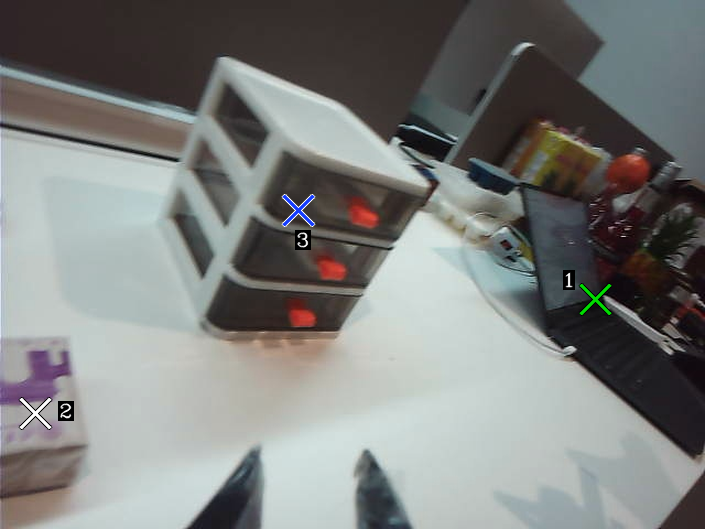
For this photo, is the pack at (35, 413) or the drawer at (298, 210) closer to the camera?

The pack

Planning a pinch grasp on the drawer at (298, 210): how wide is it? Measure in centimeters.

4.0cm

